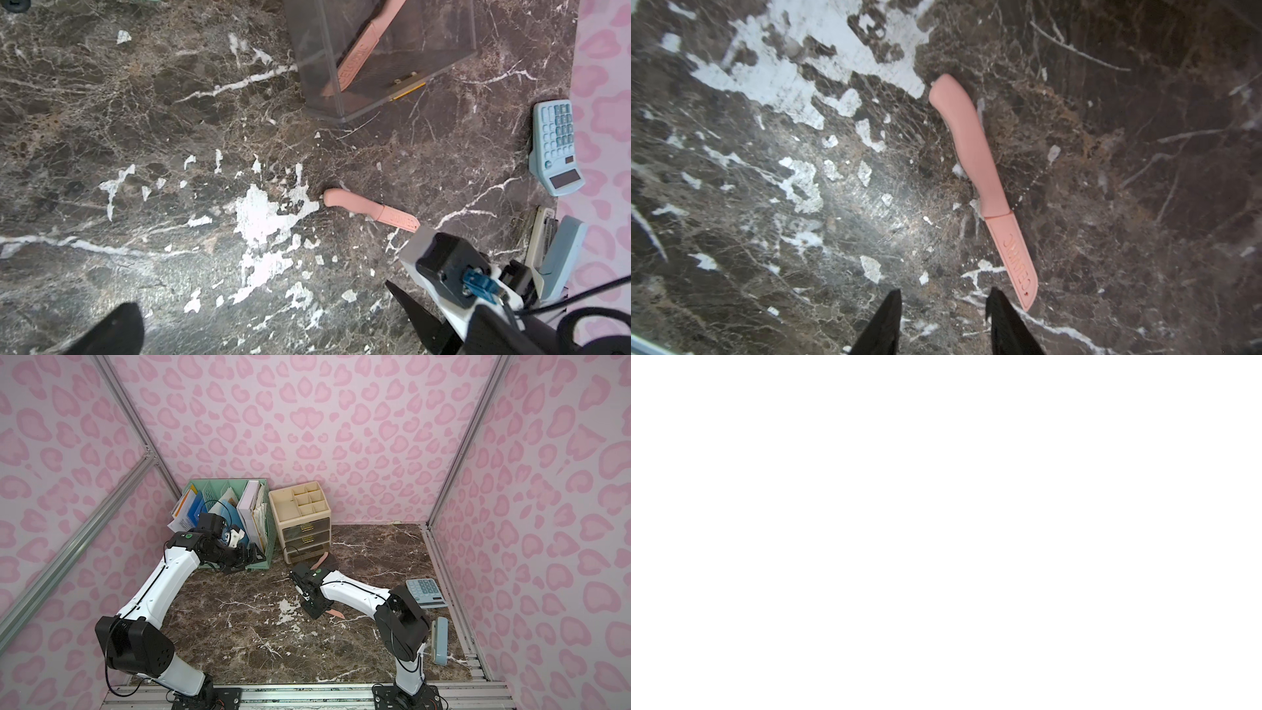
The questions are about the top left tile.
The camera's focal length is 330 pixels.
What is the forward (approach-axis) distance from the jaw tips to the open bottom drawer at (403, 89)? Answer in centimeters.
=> Approx. 22.6 centimeters.
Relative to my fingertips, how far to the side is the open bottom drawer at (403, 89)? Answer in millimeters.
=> That's 93 millimeters to the right.
